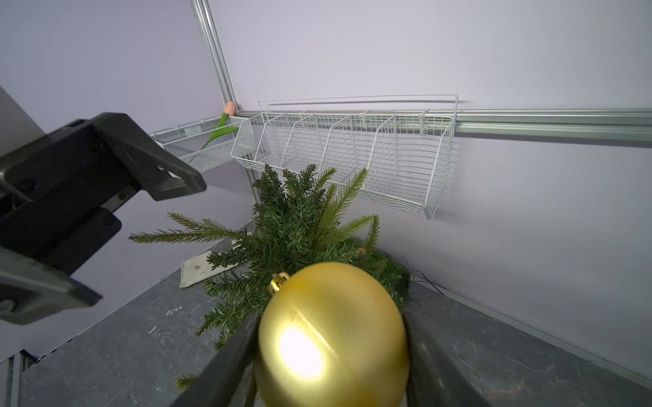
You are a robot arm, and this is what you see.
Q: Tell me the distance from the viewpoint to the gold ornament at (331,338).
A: 69 millimetres.
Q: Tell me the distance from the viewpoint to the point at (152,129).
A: 677 millimetres.
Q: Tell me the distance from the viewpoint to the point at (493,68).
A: 335 millimetres.
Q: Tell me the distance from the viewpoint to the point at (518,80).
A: 323 millimetres.
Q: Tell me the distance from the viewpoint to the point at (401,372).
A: 73 millimetres.
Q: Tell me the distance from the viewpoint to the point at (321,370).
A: 66 millimetres.
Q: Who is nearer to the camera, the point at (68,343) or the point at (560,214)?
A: The point at (560,214).
